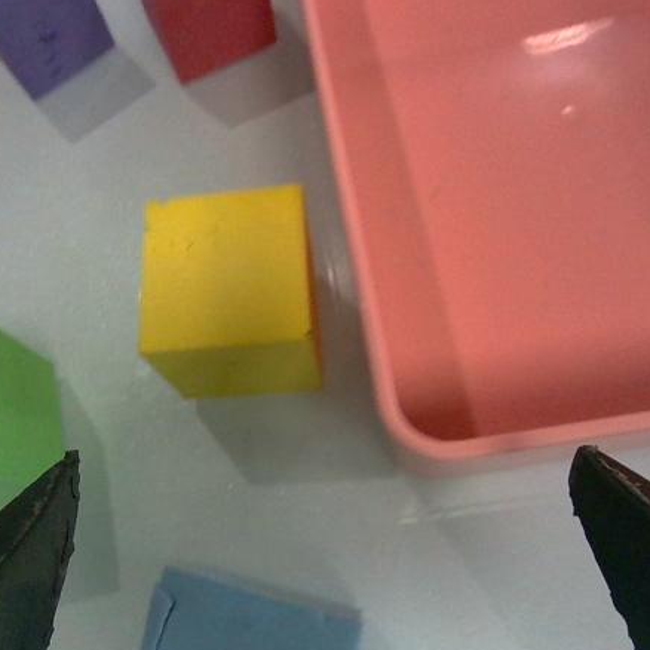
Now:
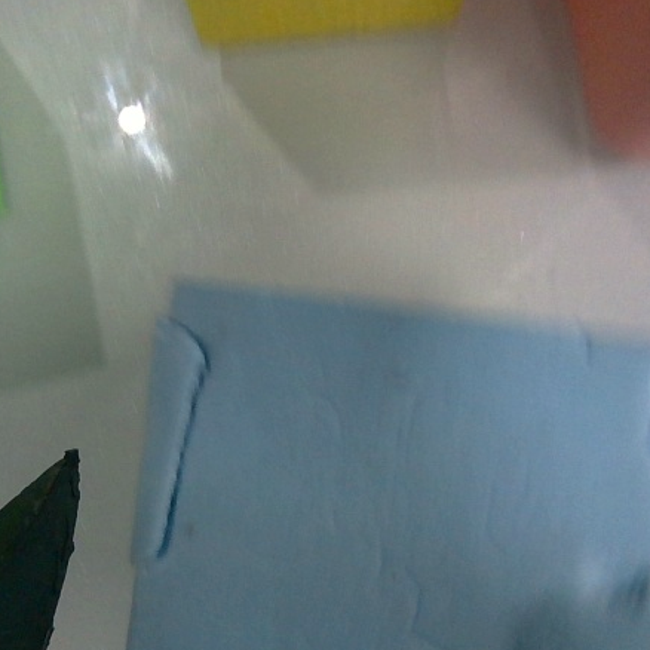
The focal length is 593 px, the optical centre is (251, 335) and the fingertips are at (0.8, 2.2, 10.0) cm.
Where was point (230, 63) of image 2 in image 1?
[201, 406]
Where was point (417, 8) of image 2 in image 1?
[301, 383]
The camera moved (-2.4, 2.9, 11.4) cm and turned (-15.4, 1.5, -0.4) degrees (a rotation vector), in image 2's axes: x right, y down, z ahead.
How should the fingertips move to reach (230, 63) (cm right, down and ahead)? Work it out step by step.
In image 1: (201, 406)
Lens distortion: small
Corrected for the turn = (201, 406) rotated by (15.4, -1.5, 0.4) degrees = (185, 245)
Shift in y = 245 - 63 = 182 px
Pixels from centre = 245 - 335 = -90 px
Depth = (focal length × move down - pixels from centre × move ahead) / shift = (593 × 2.9 - (-90) × 11.4) / 182 = (1719.7 - (-1026)) / 182 = 2745.7 / 182 = 15.1 cm
Right of the camera = (x - centre x) × depth / focal length = (230 - 251) × 15.1 / 593 = -0.5 cm
Down from the camera = (y - centre y) × depth / focal length = (63 - 335) × 15.1 / 593 = -6.9 cm
Offset = (right, down, depth) - fingertips = (-0.5, -6.9, 15.1) - (0.8, 2.2, 10.0) = (-1.3, -9.1, 5.1) cm
Would the fingertips close on that exact spot? no
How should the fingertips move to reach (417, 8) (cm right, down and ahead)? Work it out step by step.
In image 1: (301, 383)
Lens distortion: small
Corrected for the turn = (301, 383) rotated by (15.4, -1.5, 0.4) degrees = (286, 223)
Shift in y = 223 - 8 = 215 px
Pixels from centre = 223 - 335 = -112 px
Depth = (focal length × move down - pixels from centre × move ahead) / shift = (593 × 2.9 - (-112) × 11.4) / 215 = (1719.7 - (-1276.8)) / 215 = 2996.5 / 215 = 13.9 cm
Right of the camera = (x - centre x) × depth / focal length = (417 - 251) × 13.9 / 593 = 3.9 cm
Down from the camera = (y - centre y) × depth / focal length = (8 - 335) × 13.9 / 593 = -7.7 cm
Offset = (right, down, depth) - fingertips = (3.9, -7.7, 13.9) - (0.8, 2.2, 10.0) = (3.1, -9.9, 3.9) cm
Would the fingertips close on that exact spot? no
